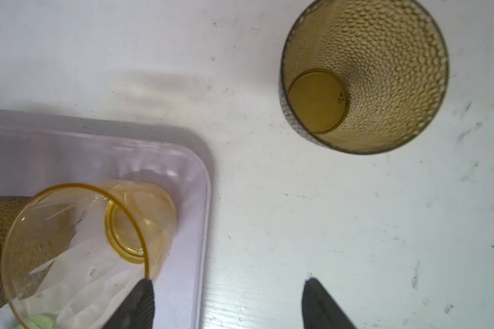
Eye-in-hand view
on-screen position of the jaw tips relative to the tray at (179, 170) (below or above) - Below
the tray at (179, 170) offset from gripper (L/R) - Left 4.0 cm
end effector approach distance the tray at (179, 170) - 13.1 cm
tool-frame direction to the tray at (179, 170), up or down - Down
